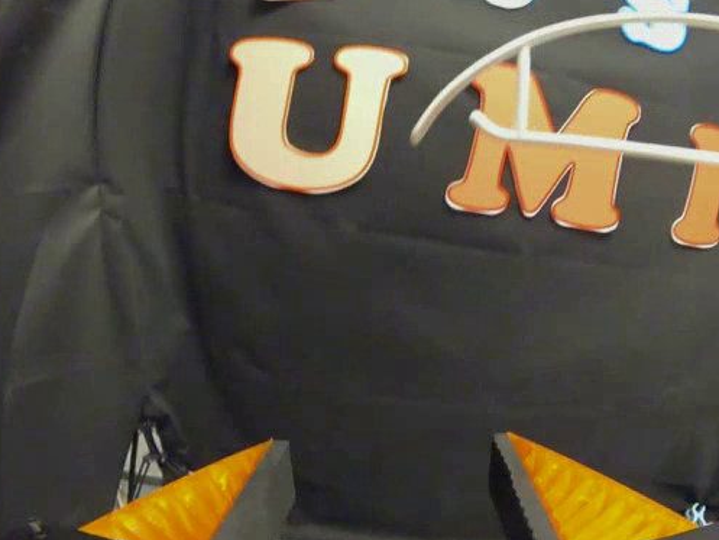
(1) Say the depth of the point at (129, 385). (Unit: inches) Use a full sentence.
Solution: The distance from the camera to the point at (129, 385) is 35.4 inches.
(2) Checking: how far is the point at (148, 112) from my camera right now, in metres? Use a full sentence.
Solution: The depth of the point at (148, 112) is 0.763 metres.
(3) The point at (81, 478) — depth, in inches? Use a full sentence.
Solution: The distance from the camera to the point at (81, 478) is 30.3 inches.
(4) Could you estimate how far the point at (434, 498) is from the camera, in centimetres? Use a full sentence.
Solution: The point at (434, 498) is at a depth of 96.5 centimetres.
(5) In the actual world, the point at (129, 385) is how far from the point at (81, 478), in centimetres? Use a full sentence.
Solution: Going straight from the point at (129, 385) to the point at (81, 478) covers 27.7 centimetres.
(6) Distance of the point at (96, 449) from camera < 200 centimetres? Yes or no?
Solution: Yes.
